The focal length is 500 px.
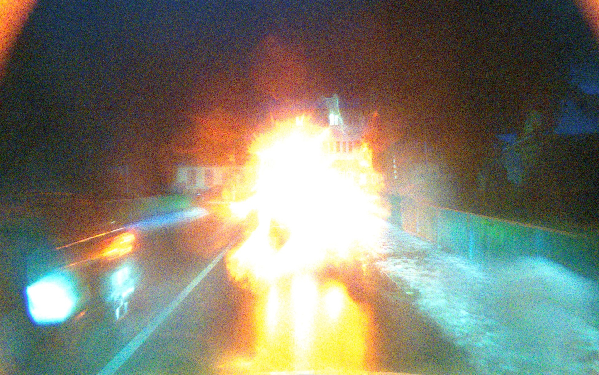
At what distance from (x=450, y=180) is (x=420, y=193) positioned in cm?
410

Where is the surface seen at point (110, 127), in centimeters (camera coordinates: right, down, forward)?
(-1267, -356, 3293)

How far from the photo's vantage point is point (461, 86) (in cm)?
2185

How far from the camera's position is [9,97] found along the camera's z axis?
991 inches

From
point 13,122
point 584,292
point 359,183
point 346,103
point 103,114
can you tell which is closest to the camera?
point 584,292

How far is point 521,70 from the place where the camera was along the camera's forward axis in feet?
68.5

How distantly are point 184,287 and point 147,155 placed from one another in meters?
72.2

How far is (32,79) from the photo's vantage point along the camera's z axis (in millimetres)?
27781

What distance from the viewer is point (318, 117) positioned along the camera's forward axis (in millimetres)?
61347

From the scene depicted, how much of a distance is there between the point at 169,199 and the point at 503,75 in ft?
52.0

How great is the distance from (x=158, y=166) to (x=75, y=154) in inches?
1867

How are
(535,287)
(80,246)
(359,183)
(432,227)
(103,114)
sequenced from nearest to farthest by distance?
(80,246)
(535,287)
(432,227)
(103,114)
(359,183)

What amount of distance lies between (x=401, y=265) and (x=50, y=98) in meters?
28.6

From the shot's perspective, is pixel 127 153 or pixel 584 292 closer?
pixel 584 292

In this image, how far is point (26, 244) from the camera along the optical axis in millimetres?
4422

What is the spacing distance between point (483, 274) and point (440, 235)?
3.63m

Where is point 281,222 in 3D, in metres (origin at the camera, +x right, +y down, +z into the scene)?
(-0.48, 0.77, 10.60)

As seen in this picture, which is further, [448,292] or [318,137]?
[318,137]

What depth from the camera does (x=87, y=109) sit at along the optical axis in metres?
32.7

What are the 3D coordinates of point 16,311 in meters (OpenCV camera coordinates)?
(-2.03, 0.85, 3.55)

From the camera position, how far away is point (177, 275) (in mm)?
8579

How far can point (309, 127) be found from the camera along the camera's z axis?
61447 mm

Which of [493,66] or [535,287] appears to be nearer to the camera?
[535,287]
